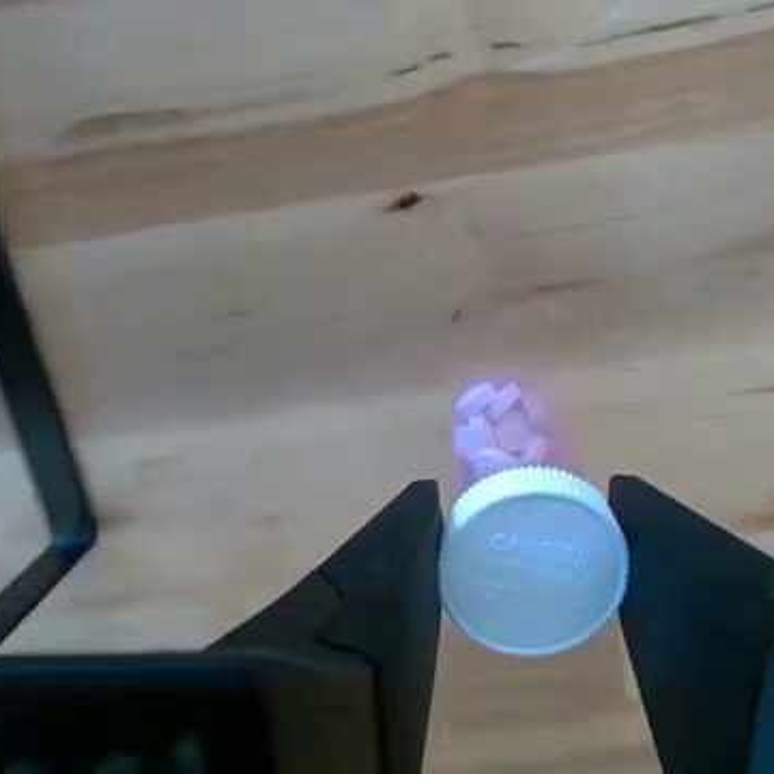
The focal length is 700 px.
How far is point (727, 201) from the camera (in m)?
0.15
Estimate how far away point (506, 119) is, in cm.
14.4
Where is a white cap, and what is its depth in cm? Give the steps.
Location: (534, 549)
Endpoints: (534, 467), (534, 654)
Size in pixels = 654 - 467 = 187 px
Actual size ≈ 2.5 cm
Depth = focal length · actual size / size in pixels = 700 · 2.5 / 187 = 9.4 cm
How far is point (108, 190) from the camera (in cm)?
14.8
